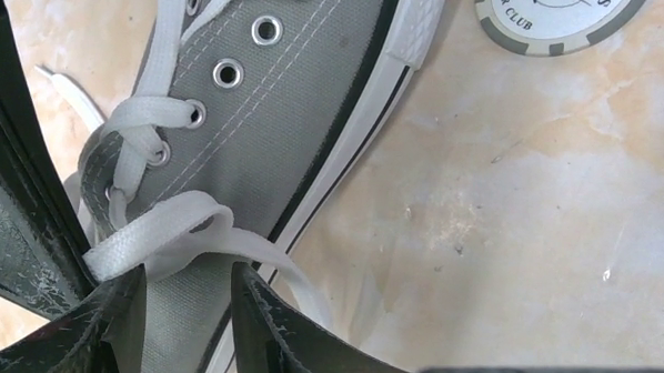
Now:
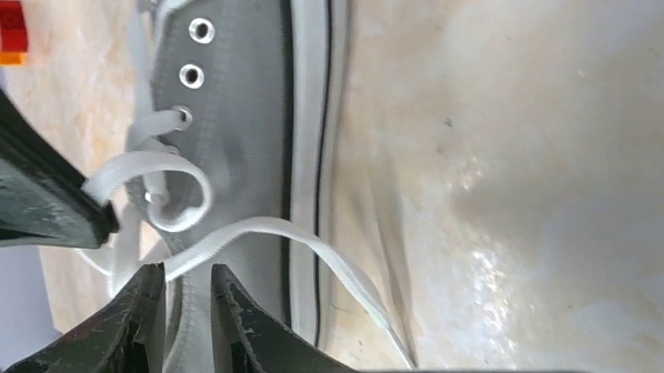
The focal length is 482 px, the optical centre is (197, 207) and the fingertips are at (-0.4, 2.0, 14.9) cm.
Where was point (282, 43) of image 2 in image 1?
[346, 95]
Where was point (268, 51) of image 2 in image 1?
[329, 96]
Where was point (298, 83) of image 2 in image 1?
[338, 142]
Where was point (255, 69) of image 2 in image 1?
[306, 108]
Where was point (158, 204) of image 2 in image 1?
[120, 205]
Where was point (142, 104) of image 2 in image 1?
[154, 80]
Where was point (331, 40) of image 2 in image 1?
[384, 112]
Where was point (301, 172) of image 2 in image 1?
[291, 225]
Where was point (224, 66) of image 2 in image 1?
[272, 83]
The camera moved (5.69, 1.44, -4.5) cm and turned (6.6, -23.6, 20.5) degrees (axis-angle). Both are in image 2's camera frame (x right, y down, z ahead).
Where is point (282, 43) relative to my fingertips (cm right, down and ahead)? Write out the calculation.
Same point in image 1: (346, 95)
Lens distortion: small
Without the rotation = (346, 95) rotated by (-6.6, 23.6, -20.5) degrees = (543, 40)
Disparity in x = 543 - 282 = 261 px
Pixels from centre = 543 - 197 = 346 px
Depth = (focal length * move right - pixels from centre * move ahead) / disparity = (482 * 5.69 - 346 * (-4.5)) / 261 = (2742.58 - (-1557)) / 261 = 4299.58 / 261 = 16.5 cm
Right of the camera = (x - centre x) * depth / focal length = (282 - 197) * 16.5 / 482 = 2.9 cm
Down from the camera = (y - centre y) * depth / focal length = (43 - 207) * 16.5 / 482 = -5.6 cm
Offset = (right, down, depth) - fingertips = (2.9, -5.6, 16.5) - (-0.4, 2.0, 14.9) = (3.3, -7.6, 1.6) cm
Between the fingers? no
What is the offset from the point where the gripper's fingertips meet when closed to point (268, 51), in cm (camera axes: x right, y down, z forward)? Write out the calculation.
Same point in image 1: (329, 96)
Lens distortion: small
Without the rotation = (329, 96) rotated by (-6.6, 23.6, -20.5) degrees = (521, 51)
Disparity in x = 521 - 268 = 253 px
Pixels from centre = 521 - 197 = 324 px
Depth = (focal length * move right - pixels from centre * move ahead) / disparity = (482 * 5.69 - 324 * (-4.5)) / 253 = (2742.58 - (-1458)) / 253 = 4200.58 / 253 = 16.6 cm
Right of the camera = (x - centre x) * depth / focal length = (268 - 197) * 16.6 / 482 = 2.4 cm
Down from the camera = (y - centre y) * depth / focal length = (51 - 207) * 16.6 / 482 = -5.4 cm
Offset = (right, down, depth) - fingertips = (2.4, -5.4, 16.6) - (-0.4, 2.0, 14.9) = (2.8, -7.4, 1.7) cm
Between the fingers? no
